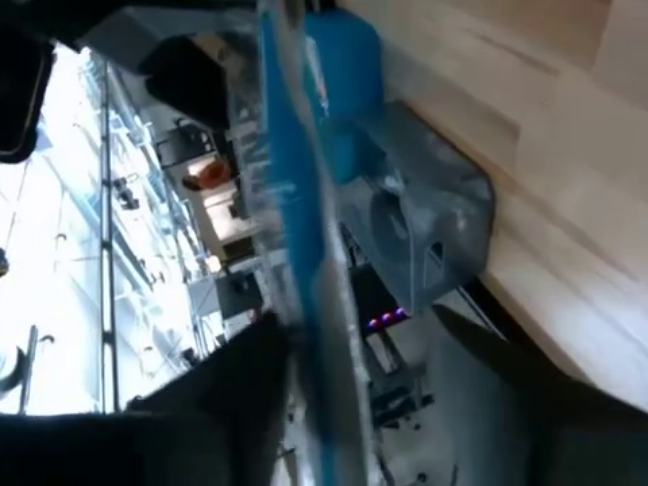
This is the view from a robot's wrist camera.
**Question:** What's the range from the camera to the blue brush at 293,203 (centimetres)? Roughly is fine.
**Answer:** ~9 centimetres

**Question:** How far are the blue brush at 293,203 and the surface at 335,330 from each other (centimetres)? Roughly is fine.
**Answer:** ~3 centimetres

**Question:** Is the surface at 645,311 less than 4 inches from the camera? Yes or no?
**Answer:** No

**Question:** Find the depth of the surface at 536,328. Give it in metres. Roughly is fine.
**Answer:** ~0.38 metres

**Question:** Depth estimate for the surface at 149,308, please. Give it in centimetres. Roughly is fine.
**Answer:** ~473 centimetres

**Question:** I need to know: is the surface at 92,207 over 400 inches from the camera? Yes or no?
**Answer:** No

